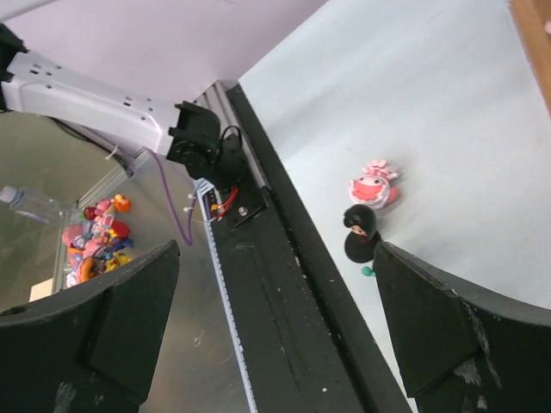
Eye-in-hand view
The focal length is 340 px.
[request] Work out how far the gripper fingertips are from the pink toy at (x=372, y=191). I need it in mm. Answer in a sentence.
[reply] From the fingertips, the distance to the pink toy at (x=372, y=191) comes to 264 mm.
